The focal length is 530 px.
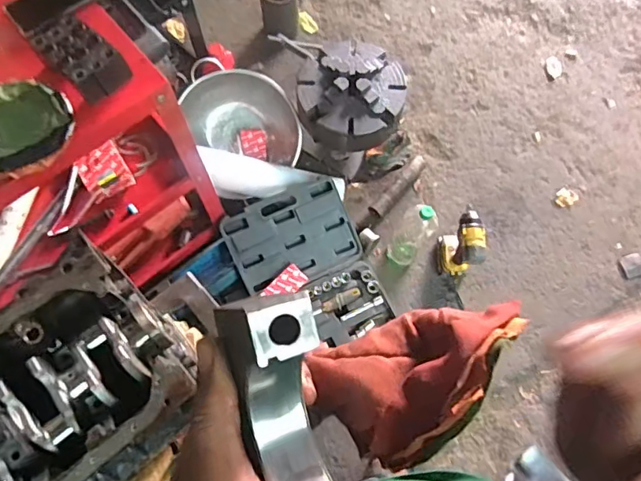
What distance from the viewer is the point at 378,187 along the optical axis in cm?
161.8

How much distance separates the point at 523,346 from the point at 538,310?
128 mm

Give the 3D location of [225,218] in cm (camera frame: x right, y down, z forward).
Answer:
(-25.0, -6.0, 141.1)

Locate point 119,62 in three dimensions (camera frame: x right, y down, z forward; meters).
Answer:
(-0.313, -0.278, 0.838)

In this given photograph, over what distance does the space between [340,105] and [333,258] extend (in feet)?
1.38

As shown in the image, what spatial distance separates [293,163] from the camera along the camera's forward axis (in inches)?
61.78

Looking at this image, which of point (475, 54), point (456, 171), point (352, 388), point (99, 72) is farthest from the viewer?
point (475, 54)

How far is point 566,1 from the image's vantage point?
77.89 inches

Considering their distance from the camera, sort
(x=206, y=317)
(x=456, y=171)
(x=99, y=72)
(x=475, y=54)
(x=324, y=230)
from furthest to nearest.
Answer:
(x=475, y=54)
(x=456, y=171)
(x=324, y=230)
(x=206, y=317)
(x=99, y=72)

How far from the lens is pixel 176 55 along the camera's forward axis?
68.08 inches

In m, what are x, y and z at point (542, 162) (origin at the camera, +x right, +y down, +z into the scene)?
(0.726, -0.257, 1.694)

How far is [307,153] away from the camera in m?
1.65

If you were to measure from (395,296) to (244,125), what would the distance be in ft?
2.31

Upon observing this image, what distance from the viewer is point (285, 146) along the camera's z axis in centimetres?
158.5

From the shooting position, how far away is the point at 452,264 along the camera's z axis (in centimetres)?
147.0

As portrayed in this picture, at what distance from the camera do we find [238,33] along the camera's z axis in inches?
75.03

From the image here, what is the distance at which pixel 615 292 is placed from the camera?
1514 mm

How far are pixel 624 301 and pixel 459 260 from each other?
52.3 centimetres

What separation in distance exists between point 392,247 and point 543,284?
0.46 metres

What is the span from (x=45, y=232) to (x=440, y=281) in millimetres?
1019

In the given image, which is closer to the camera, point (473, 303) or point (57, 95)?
point (57, 95)

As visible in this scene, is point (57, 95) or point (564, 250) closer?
point (57, 95)

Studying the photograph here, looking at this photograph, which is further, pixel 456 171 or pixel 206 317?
pixel 456 171
